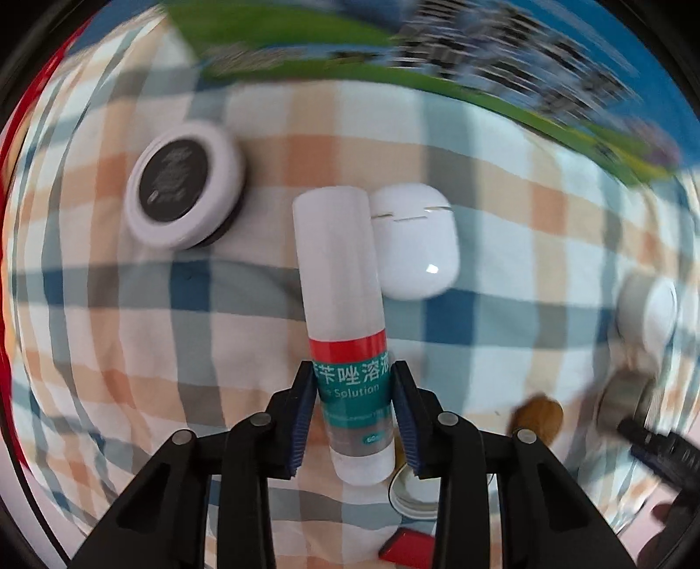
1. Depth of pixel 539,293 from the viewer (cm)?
16.0cm.
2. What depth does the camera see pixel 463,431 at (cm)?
6.9cm.
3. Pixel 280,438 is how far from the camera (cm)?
7.1cm.
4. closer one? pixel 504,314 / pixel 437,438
Pixel 437,438.
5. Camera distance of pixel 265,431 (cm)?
7.1cm.
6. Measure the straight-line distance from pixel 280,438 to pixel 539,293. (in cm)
18.7cm.
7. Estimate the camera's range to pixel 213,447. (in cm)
6.6cm.
